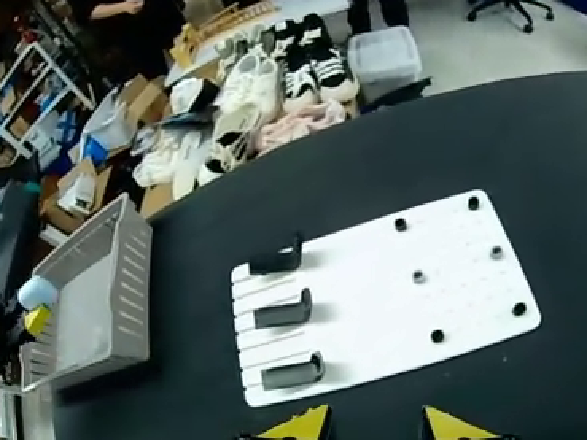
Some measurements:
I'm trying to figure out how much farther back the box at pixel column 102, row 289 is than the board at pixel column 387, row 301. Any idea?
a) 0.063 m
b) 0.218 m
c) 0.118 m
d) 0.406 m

b

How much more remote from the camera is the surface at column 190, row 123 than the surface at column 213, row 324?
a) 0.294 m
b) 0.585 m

b

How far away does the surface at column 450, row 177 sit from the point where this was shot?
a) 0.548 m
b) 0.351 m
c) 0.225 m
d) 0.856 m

b

